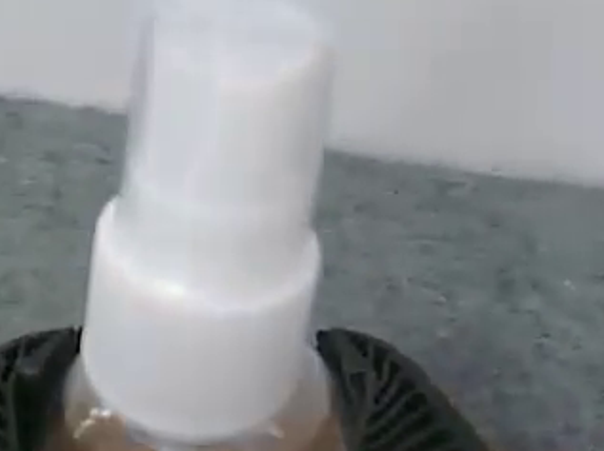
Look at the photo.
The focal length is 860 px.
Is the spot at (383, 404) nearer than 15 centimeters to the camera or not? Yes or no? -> Yes.
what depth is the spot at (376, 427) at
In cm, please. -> Around 10.9 centimeters.
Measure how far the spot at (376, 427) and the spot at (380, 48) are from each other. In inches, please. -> Around 12.6 inches.
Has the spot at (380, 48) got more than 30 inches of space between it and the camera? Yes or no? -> No.
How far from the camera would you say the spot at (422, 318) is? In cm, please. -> Around 36.9 centimeters.
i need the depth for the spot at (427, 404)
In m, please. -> Around 0.111 meters.
